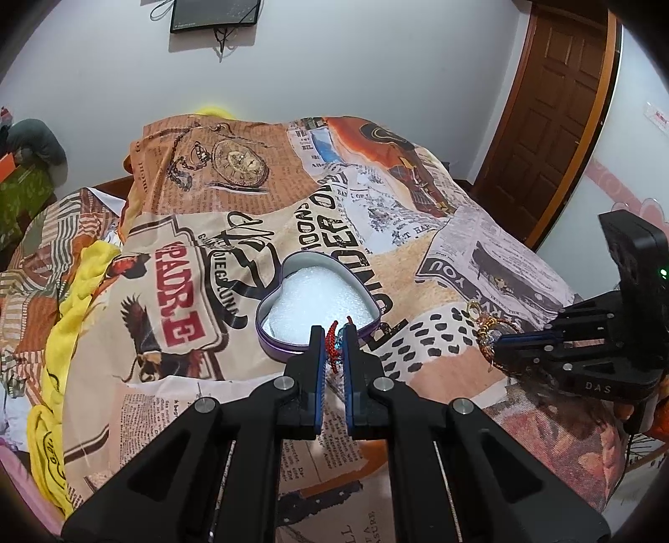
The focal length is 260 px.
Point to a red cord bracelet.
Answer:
(332, 347)

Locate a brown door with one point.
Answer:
(556,109)

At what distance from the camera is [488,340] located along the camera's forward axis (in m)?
0.193

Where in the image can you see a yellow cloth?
(75, 301)

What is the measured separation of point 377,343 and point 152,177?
0.448 m

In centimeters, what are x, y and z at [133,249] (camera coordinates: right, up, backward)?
(-31.6, 3.0, -31.0)

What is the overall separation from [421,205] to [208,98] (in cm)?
115.1

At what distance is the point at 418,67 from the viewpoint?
1.149 meters

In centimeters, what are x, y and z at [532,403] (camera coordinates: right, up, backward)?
(14.9, -10.3, -13.2)

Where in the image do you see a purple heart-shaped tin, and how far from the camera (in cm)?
(292, 347), 18.5 cm

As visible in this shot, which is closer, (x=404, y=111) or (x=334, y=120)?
(x=334, y=120)

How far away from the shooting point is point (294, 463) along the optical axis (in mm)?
133

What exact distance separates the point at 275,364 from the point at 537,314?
0.298 metres

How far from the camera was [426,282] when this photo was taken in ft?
0.794

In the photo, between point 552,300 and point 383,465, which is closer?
point 383,465

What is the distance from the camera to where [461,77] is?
1255mm

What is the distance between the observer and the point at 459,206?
47.5cm

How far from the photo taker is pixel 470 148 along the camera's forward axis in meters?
1.784

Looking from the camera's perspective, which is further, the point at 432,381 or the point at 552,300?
the point at 552,300

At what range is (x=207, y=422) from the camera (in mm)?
57

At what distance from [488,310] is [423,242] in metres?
0.110
